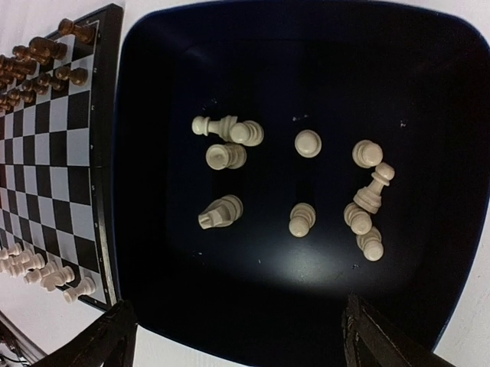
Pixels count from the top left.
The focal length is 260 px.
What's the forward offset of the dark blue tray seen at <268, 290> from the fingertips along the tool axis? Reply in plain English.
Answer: 6.0 cm in the pointing direction.
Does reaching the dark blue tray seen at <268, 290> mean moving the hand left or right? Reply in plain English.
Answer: Easy: right.
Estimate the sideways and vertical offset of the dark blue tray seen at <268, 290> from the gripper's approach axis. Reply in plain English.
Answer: You'd move 2.1 cm right and 5.4 cm down.
